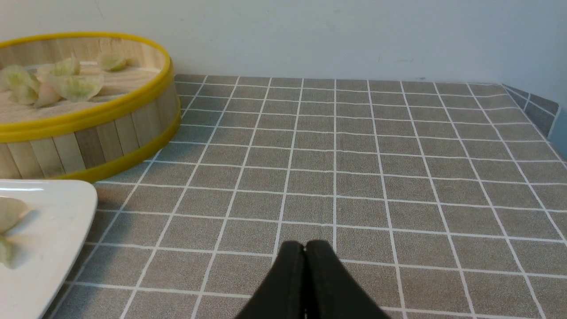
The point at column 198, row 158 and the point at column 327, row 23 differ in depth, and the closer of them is the point at column 198, row 158.
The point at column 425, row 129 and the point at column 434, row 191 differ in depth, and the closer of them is the point at column 434, row 191.
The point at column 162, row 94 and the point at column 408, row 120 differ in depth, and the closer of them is the point at column 162, row 94.
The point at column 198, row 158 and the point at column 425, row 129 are 271 mm apart.
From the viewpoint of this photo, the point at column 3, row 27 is 589 mm away.
